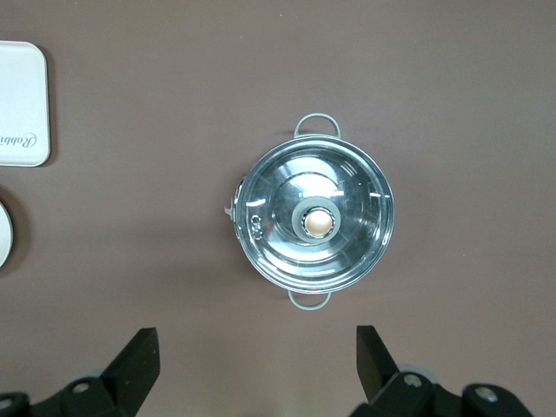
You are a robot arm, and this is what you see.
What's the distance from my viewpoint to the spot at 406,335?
68 cm
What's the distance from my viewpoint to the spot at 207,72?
61 cm
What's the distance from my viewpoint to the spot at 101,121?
62 cm
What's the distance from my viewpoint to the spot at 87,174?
63 cm
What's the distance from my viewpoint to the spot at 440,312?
67 cm
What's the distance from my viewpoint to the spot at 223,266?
66 cm
